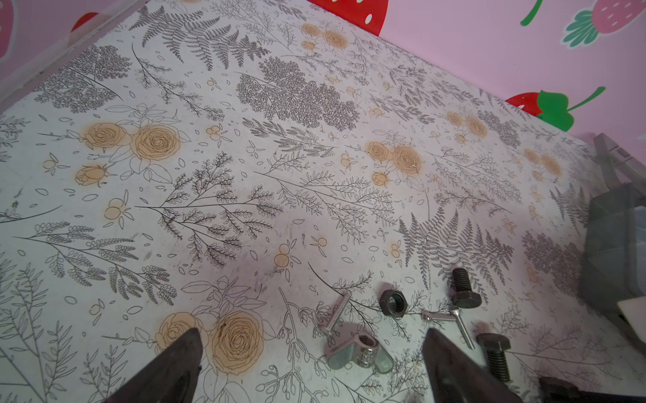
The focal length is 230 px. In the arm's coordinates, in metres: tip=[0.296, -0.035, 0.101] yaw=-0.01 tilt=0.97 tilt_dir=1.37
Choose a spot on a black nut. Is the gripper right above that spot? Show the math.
Black nut: pixel (393, 304)
Going straight down, the gripper lands at: (283, 335)
Error right in the picture: about 0.099 m
Error up in the picture: about 0.023 m
Picture right, in the arm's axes = (cos(yaw), sin(yaw)) = (cos(-0.01), sin(-0.01)) = (1.000, -0.010)
Picture up, in the arm's axes = (-sin(yaw), cos(yaw)) = (0.010, 1.000)
Move = error right * picture right + error up * picture up = 0.099 * (1.000, -0.010) + 0.023 * (0.010, 1.000) = (0.099, 0.022) m
New position = tip + move = (0.296, -0.035) + (0.099, 0.022) = (0.395, -0.013) m
Length of the move = sqrt(0.099^2 + 0.022^2) = 0.101 m
Lined up (within 0.02 m)? 0.101 >= 0.02, so no
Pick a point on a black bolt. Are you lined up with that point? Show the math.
Black bolt: pixel (494, 343)
Going straight down, the gripper lands at: (283, 335)
Error right in the picture: about 0.186 m
Error up in the picture: about -0.007 m
Picture right, in the arm's axes = (cos(yaw), sin(yaw)) = (cos(-0.01), sin(-0.01)) = (1.000, -0.010)
Picture up, in the arm's axes = (-sin(yaw), cos(yaw)) = (0.010, 1.000)
Move = error right * picture right + error up * picture up = 0.186 * (1.000, -0.010) + (-0.007) * (0.010, 1.000) = (0.186, -0.009) m
New position = tip + move = (0.296, -0.035) + (0.186, -0.009) = (0.482, -0.044) m
Length of the move = sqrt(0.186^2 + (-0.009)^2) = 0.186 m
Lined up (within 0.02 m)? 0.186 >= 0.02, so no
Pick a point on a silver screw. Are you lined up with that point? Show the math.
Silver screw: pixel (454, 309)
Going straight down, the gripper lands at: (283, 335)
Error right in the picture: about 0.162 m
Error up in the picture: about 0.020 m
Picture right, in the arm's axes = (cos(yaw), sin(yaw)) = (cos(-0.01), sin(-0.01)) = (1.000, -0.010)
Picture up, in the arm's axes = (-sin(yaw), cos(yaw)) = (0.010, 1.000)
Move = error right * picture right + error up * picture up = 0.162 * (1.000, -0.010) + 0.020 * (0.010, 1.000) = (0.162, 0.018) m
New position = tip + move = (0.296, -0.035) + (0.162, 0.018) = (0.458, -0.017) m
Length of the move = sqrt(0.162^2 + 0.018^2) = 0.163 m
Lined up (within 0.02 m)? 0.163 >= 0.02, so no
